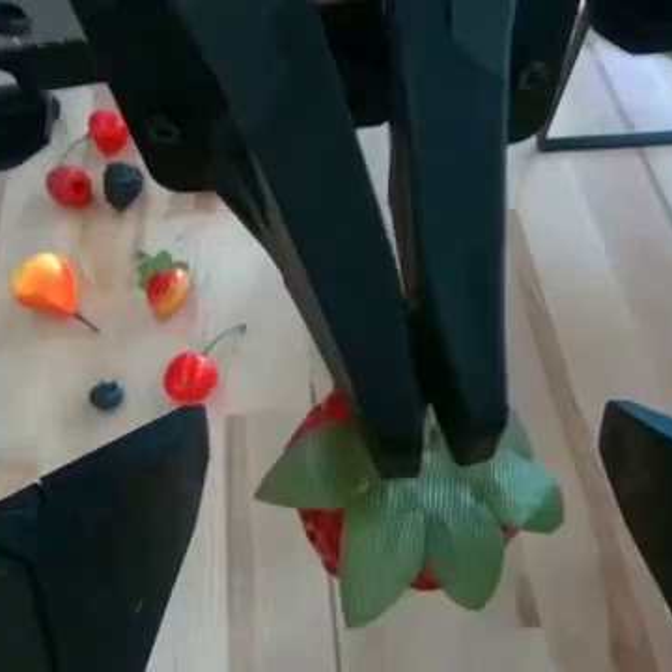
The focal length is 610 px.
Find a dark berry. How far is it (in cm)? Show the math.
Location: (124, 176)
Edges: (123, 163), (123, 210)
Size in pixels = 210 - 163 = 47 px
True size ≈ 2.7 cm
Distance from the camera = focal length × true size / size in pixels = 610 × 2.7 / 47 = 35.0 cm
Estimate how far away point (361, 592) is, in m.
0.07
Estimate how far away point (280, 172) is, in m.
0.06
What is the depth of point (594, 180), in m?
0.37
